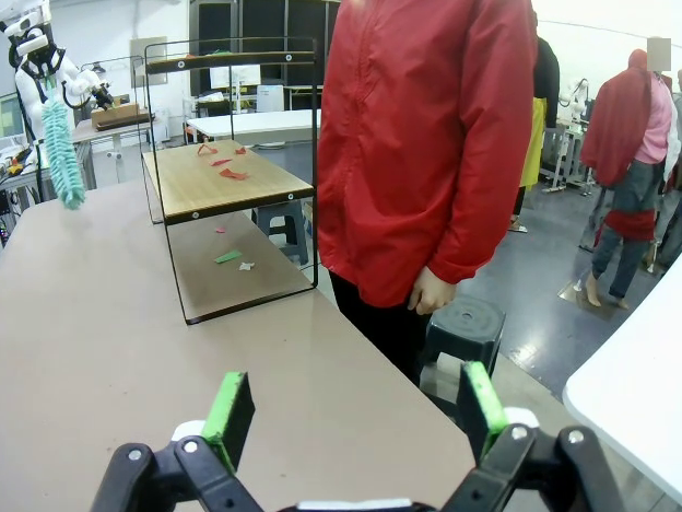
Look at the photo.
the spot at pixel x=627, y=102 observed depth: 1553 mm
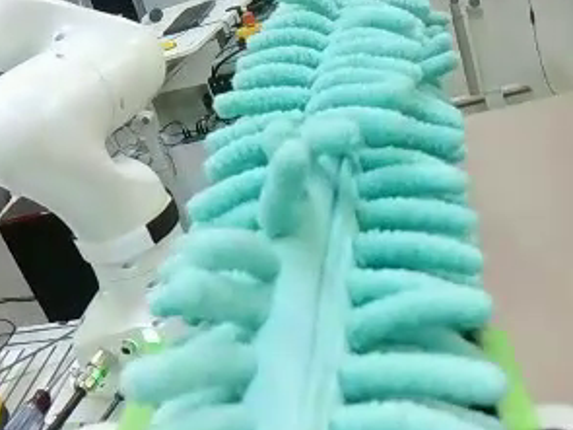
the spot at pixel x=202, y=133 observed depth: 2462 mm
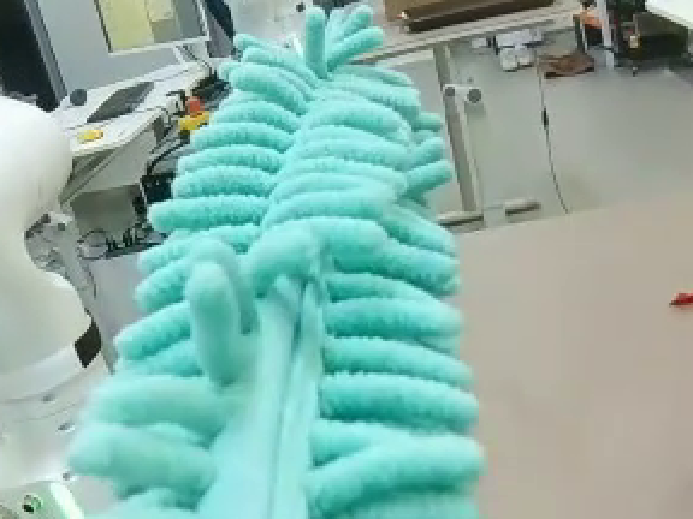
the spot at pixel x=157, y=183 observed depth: 2120 mm
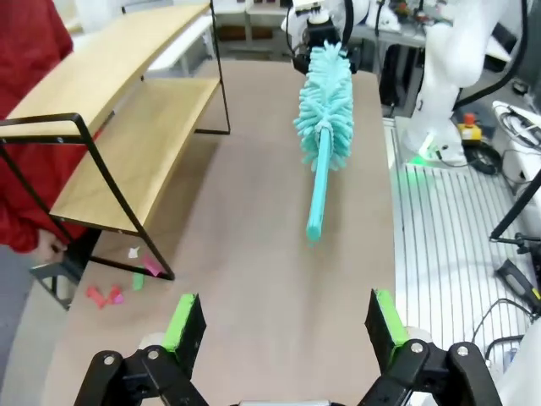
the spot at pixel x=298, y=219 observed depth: 602 mm
